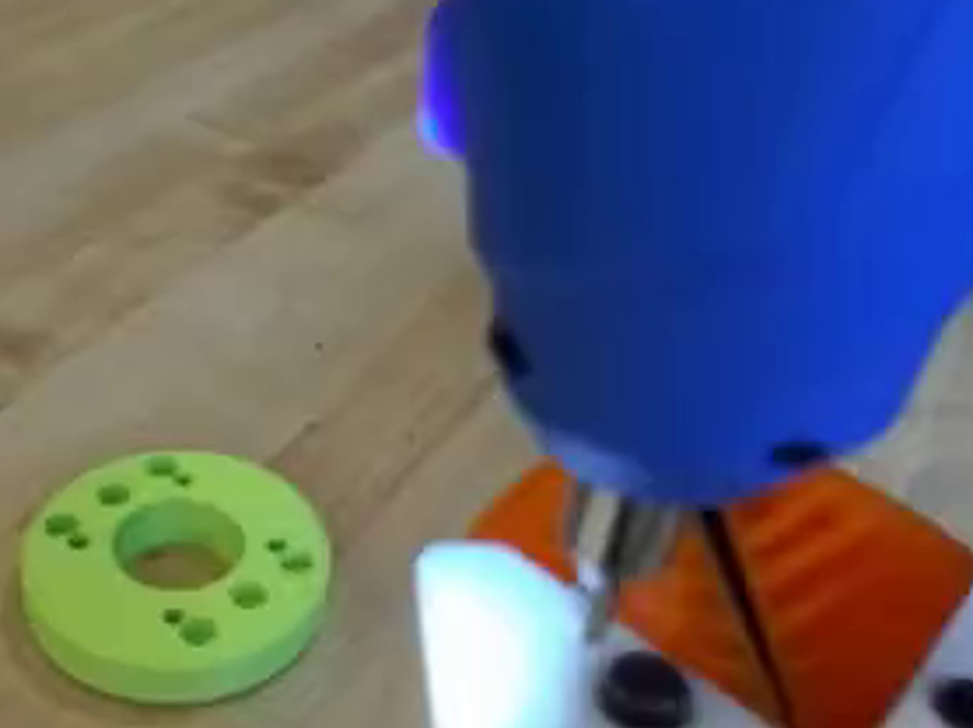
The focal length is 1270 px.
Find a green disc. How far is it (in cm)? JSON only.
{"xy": [166, 519], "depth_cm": 38.7}
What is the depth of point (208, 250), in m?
0.539
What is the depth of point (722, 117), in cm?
10.1
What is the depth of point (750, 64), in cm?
9.8
